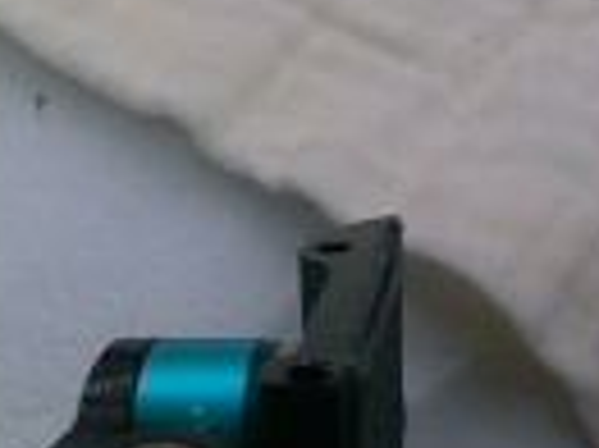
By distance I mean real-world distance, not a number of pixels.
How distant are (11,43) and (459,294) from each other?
0.227ft

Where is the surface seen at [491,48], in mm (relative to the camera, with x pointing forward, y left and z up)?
(133, -26, 24)

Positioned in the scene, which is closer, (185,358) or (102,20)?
(185,358)

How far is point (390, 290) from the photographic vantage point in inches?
3.37

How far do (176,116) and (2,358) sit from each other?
3.7cm

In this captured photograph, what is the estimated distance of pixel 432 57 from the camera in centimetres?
13.3

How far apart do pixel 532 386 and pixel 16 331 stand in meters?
0.058

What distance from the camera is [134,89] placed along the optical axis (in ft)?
0.436

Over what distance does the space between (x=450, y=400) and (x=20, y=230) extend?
0.054 meters

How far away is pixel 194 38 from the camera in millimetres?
137

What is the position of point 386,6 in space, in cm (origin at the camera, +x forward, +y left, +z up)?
(13.8, -1.3, 3.0)

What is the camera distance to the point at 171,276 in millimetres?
118

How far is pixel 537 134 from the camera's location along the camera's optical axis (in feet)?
0.410

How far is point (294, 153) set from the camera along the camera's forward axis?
4.96 inches

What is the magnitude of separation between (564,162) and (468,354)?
3.0cm

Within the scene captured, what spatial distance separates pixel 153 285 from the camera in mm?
117

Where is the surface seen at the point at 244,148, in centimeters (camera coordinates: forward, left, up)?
(12.7, 0.6, 0.9)

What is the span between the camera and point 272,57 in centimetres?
13.5

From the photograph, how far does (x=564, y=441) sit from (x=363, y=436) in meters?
0.040
